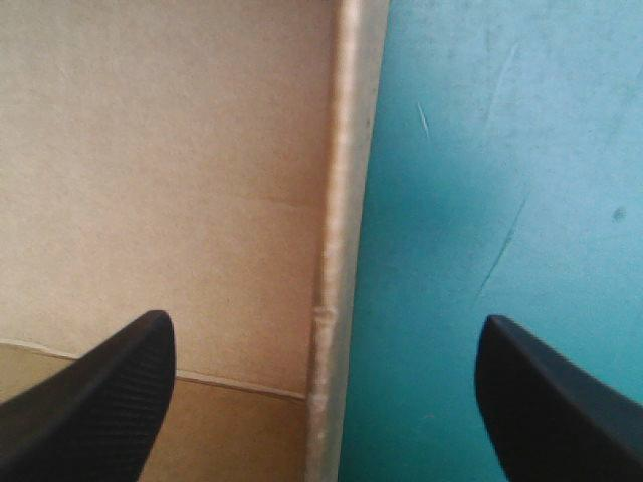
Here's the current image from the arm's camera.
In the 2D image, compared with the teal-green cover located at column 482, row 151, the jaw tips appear lower.
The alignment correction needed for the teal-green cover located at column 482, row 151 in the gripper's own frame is 2.2 inches right and 1.3 inches up.
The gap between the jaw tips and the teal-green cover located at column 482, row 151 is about 3.7 inches.
